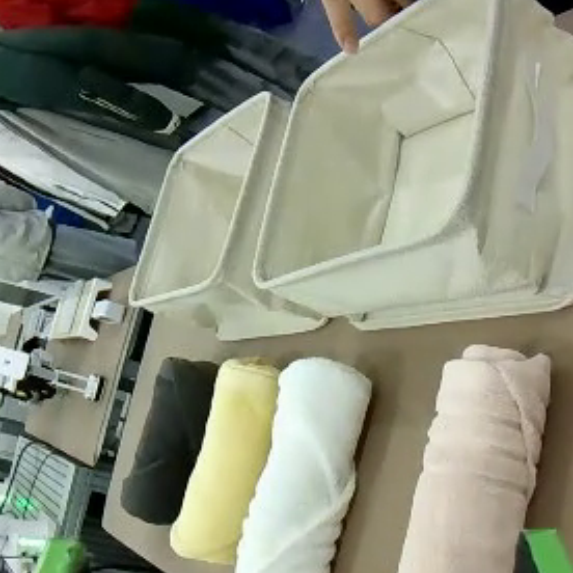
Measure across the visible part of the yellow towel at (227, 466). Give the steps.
Real size ≈ 21.1 cm
Endpoints: (199, 560), (259, 361)
Size in the image = √((259 - 199)² + (560 - 361)²) = 208 px
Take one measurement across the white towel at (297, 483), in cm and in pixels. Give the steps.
Real size ≈ 7.8 cm
Endpoints: (262, 475), (352, 497)
Size in the image = √((352 - 262)² + (497 - 475)²) = 93 px
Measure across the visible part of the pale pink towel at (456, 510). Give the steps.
Real size ≈ 7.0 cm
Endpoints: (413, 502), (521, 523)
Size in the image = √((521 - 413)² + (523 - 502)²) = 110 px
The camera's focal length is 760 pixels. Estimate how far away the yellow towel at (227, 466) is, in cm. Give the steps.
Distance from the camera = focal length × real size / size in the image = 760 × 21.1 / 208 = 77.1 cm
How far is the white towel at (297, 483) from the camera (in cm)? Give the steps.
Distance from the camera = focal length × real size / size in the image = 760 × 7.8 / 93 = 63.7 cm
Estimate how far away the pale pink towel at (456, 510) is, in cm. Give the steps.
Distance from the camera = focal length × real size / size in the image = 760 × 7.0 / 110 = 48.4 cm
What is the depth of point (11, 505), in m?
2.576
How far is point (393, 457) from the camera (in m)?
0.625
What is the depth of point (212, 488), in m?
0.749
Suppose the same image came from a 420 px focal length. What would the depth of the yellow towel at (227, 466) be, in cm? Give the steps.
Distance from the camera = focal length × real size / size in the image = 420 × 21.1 / 208 = 42.6 cm
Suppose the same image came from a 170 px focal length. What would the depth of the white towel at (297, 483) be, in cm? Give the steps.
Distance from the camera = focal length × real size / size in the image = 170 × 7.8 / 93 = 14.3 cm
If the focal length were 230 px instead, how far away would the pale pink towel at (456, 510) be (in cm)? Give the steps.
Distance from the camera = focal length × real size / size in the image = 230 × 7.0 / 110 = 14.6 cm
